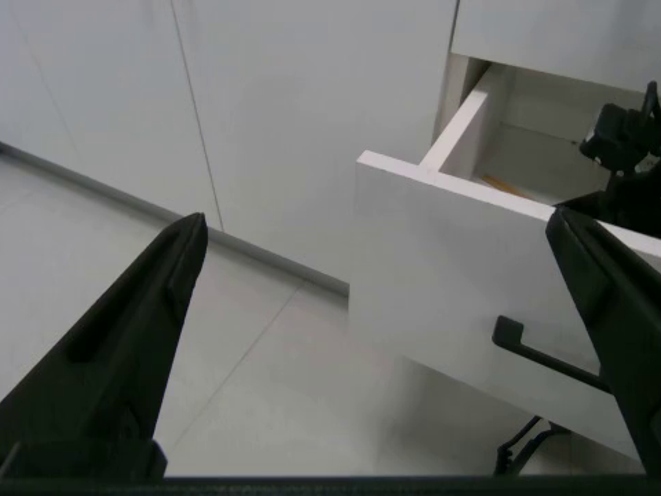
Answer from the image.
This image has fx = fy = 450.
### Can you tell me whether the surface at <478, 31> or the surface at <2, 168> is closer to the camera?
the surface at <478, 31>

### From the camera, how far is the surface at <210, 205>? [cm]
about 84.3 cm

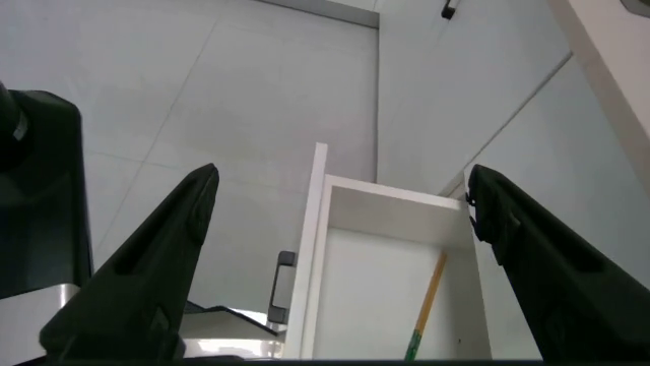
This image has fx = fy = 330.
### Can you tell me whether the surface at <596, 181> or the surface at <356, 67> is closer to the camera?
the surface at <596, 181>

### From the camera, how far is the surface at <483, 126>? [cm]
about 50.9 cm

